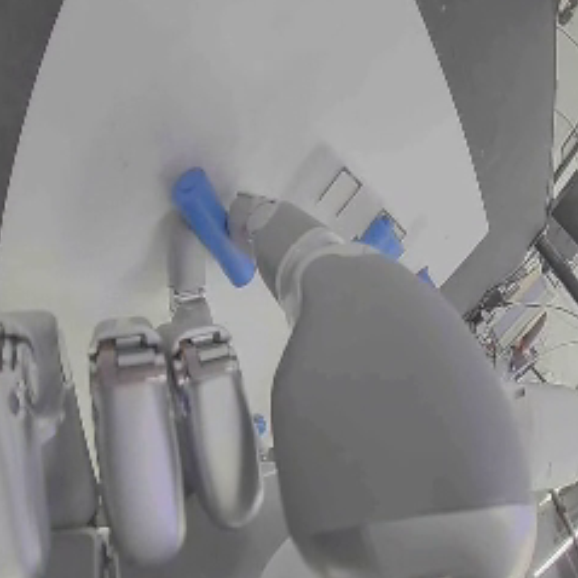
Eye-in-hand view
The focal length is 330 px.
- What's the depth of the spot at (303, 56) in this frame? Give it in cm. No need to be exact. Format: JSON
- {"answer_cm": 11}
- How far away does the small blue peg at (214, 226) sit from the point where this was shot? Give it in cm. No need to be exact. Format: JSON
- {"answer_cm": 12}
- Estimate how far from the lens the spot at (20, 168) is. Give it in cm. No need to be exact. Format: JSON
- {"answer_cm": 8}
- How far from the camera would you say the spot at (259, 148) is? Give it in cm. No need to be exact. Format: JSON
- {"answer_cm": 13}
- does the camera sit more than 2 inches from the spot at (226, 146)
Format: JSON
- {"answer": true}
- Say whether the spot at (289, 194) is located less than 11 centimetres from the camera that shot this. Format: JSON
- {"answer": false}
